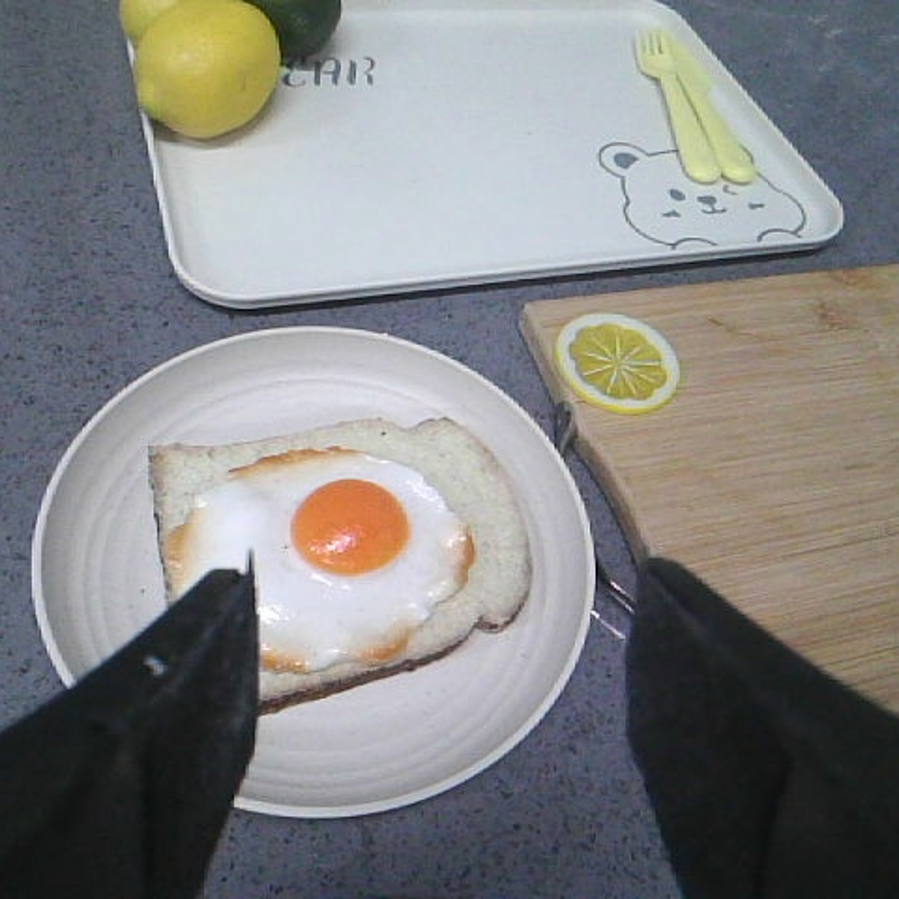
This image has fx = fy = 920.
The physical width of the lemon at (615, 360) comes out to 5.8 cm.
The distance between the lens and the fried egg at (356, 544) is 32.8 cm.
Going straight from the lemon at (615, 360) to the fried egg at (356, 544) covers 16.1 cm.
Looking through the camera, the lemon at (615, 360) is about 42.2 cm away.
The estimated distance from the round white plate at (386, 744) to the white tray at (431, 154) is 34.0 cm.
